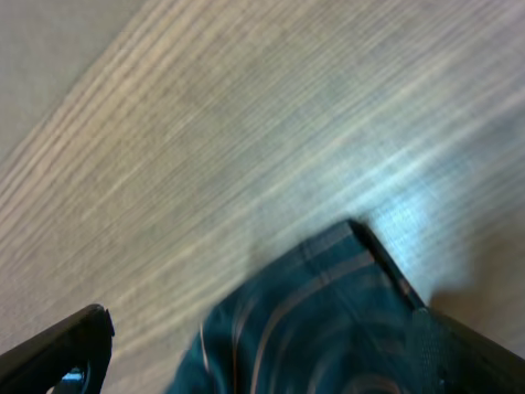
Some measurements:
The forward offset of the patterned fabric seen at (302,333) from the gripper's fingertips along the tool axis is 3 centimetres.
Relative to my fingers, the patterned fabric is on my right.
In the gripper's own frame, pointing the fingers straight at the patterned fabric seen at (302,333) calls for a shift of 2 centimetres to the right and 4 centimetres down.
